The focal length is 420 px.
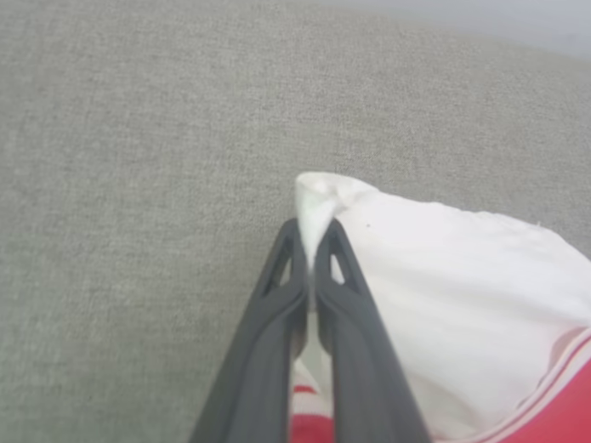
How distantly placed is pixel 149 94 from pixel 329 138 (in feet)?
0.33

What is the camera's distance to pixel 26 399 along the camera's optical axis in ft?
0.54

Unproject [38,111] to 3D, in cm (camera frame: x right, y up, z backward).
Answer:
(-12.7, 5.5, -21.3)

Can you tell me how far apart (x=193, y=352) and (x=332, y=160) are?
0.398ft

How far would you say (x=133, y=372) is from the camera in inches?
6.84

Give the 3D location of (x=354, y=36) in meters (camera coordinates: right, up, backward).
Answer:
(0.041, 0.132, -0.289)

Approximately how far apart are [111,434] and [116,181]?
0.11 meters

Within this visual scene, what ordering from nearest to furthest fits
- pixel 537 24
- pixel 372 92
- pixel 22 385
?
pixel 22 385
pixel 372 92
pixel 537 24

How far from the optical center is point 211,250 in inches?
7.83

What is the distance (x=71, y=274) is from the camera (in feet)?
0.60

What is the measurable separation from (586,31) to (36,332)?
2.143ft

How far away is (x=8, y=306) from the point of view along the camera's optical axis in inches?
6.87

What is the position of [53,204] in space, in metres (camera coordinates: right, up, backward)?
(-0.107, 0.008, -0.194)

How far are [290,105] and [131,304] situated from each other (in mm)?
139

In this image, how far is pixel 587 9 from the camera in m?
0.47

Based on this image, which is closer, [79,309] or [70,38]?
[79,309]

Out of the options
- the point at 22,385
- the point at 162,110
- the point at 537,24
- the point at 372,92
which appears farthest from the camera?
the point at 537,24

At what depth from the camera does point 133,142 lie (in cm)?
21.5

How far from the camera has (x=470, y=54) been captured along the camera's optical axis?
30.9 cm

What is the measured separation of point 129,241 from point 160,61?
0.11 metres

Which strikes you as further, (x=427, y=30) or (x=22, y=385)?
(x=427, y=30)

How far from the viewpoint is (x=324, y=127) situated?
9.60 inches
